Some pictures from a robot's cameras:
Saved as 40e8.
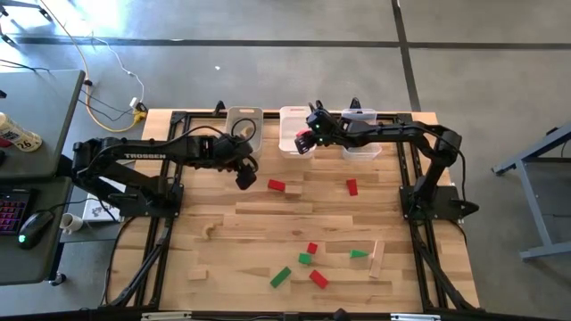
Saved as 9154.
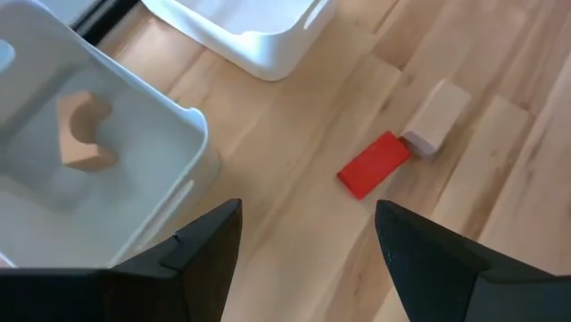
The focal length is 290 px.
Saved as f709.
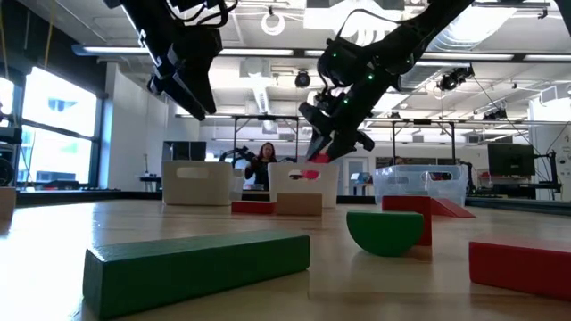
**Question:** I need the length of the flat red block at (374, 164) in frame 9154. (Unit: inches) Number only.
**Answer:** 2.6

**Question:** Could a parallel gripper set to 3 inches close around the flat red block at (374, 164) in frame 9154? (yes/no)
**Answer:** yes

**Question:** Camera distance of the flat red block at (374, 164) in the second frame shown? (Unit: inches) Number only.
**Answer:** 9.9

